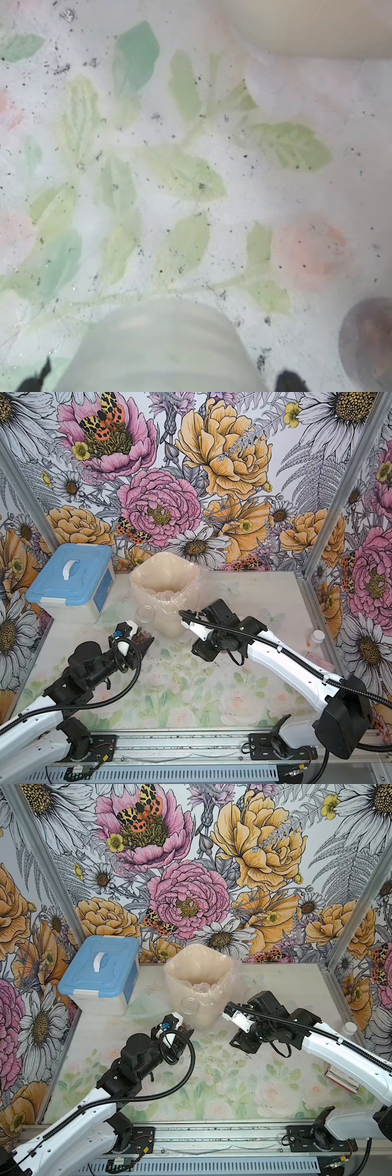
Q1. So how far away from us is point 346,119 in this picture, in inches? No need to be exact.
A1. The camera is 11 in from point 346,119.

Q2. Camera-to-point 258,122 range, in inches? No need to be exact.
A2. It's about 11 in away.

Q3. Would you say point 73,311 sits under 20 in away from the camera? Return a boolean.
A3. true

Q4. What is the depth value of point 148,295, in inches? No need to be exact.
A4. Close to 11 in.

Q5. Let me check the distance from point 148,295 to point 369,102. Give it in inches. No need to be exact.
A5. About 7 in apart.

Q6. How far is point 85,39 from where the picture was taken, in inches? No need to be exact.
A6. Maybe 11 in.

Q7. From the camera, how far is point 369,102, in inches? No need to be exact.
A7. It's roughly 11 in from the lens.

